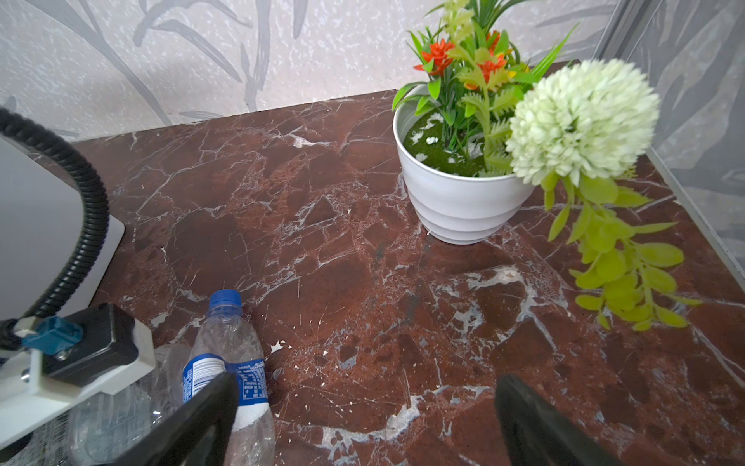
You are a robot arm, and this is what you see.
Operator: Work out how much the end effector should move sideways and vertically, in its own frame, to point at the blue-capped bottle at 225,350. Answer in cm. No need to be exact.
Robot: Shift 12 cm left and 10 cm down.
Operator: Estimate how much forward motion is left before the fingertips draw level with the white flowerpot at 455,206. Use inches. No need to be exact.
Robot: Approximately 5 in.
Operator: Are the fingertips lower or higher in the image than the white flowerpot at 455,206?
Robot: In the image, the fingertips appear lower than the white flowerpot at 455,206.
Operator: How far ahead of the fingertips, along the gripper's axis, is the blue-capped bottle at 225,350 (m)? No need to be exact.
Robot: Still 0.10 m.
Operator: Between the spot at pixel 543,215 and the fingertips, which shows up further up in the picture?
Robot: The spot at pixel 543,215 is further up in the picture.
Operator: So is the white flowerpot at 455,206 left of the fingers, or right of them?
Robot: Right for the white flowerpot at 455,206.
